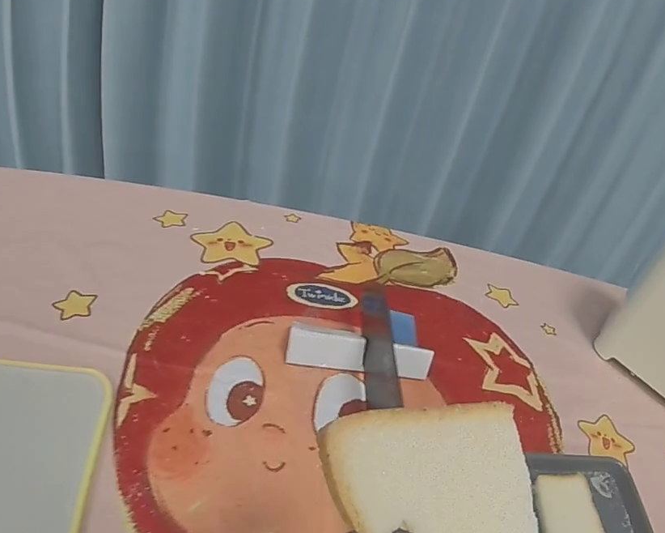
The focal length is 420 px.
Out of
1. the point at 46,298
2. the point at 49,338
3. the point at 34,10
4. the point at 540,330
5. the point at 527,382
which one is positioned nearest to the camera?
the point at 49,338

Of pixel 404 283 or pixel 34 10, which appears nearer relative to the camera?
pixel 404 283

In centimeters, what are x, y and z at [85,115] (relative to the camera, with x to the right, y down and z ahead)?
(-59.8, -37.8, 93.7)

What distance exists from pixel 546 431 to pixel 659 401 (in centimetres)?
19.0

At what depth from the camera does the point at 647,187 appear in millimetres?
994

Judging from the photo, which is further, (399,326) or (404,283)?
(404,283)

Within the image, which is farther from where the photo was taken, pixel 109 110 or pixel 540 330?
pixel 109 110

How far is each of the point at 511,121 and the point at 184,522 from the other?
1.019 meters

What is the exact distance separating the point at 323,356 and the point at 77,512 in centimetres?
20.3

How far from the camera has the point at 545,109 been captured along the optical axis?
0.902 meters

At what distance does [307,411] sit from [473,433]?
0.218 meters

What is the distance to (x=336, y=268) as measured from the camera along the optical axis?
1.470ft

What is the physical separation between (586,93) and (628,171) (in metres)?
0.267

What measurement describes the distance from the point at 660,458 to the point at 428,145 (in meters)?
0.820

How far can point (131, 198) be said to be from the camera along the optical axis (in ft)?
1.598

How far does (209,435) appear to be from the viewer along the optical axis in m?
0.261

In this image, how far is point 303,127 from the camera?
0.973m

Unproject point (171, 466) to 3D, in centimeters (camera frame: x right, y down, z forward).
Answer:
(-10.3, 12.2, 23.8)

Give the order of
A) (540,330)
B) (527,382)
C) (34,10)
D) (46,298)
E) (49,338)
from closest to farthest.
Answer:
(49,338)
(46,298)
(527,382)
(540,330)
(34,10)

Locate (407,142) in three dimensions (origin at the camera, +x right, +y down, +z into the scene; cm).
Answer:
(17.2, -29.3, 97.7)

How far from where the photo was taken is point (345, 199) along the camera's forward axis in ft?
3.525

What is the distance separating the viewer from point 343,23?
2.747 ft

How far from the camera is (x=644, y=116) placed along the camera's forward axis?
890mm
